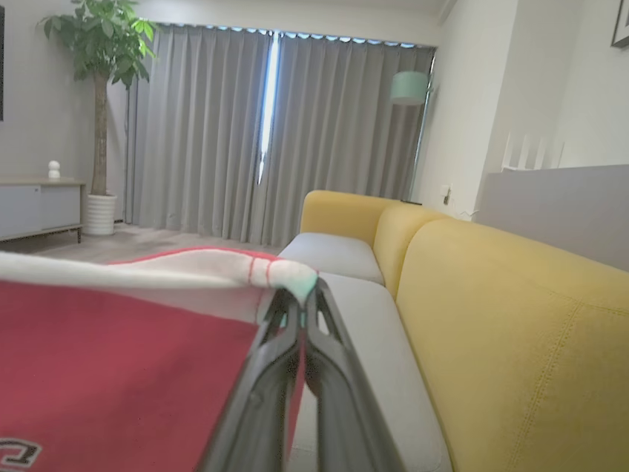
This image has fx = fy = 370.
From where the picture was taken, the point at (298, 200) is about 3.65 m away.
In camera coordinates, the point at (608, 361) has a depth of 0.47 m.
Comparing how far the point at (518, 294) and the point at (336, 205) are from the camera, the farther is the point at (336, 205).
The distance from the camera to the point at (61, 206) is 2.52 m.
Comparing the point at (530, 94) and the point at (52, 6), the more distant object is the point at (52, 6).
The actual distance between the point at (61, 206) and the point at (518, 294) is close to 2.89 m.
